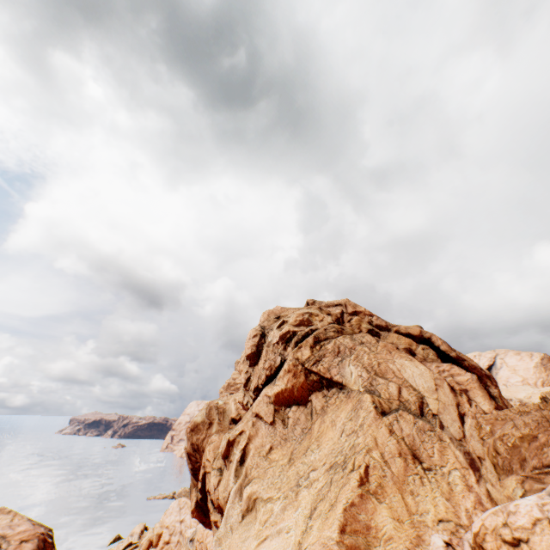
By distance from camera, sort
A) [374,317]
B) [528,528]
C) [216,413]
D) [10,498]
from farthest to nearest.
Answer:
[10,498] > [216,413] > [374,317] > [528,528]

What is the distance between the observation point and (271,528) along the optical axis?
53.7 feet

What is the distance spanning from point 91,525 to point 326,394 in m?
74.5

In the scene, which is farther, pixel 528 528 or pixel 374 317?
pixel 374 317

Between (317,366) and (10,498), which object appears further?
(10,498)

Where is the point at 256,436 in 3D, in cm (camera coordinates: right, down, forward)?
(-150, 1308, 2233)

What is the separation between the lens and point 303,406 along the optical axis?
24.1 m

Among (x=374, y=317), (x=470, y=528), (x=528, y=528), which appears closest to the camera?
(x=528, y=528)

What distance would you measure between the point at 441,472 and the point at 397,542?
5.45 metres

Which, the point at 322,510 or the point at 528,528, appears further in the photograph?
the point at 322,510

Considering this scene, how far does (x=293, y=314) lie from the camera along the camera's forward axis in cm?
3119

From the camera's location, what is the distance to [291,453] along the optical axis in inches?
819

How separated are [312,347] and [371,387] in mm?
6311

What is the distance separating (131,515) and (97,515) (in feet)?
26.4

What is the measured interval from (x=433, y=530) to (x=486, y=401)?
577 inches

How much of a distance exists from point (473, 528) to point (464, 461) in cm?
655

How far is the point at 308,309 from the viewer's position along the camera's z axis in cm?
3428

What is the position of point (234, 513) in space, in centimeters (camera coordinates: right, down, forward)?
(-269, 1573, 1814)

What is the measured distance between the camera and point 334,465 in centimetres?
1831

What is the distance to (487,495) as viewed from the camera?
55.9 feet

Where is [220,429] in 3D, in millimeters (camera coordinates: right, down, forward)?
(-7144, 20194, 36000)

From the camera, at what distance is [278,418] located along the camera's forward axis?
23.4m

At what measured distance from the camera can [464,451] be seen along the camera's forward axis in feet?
64.0
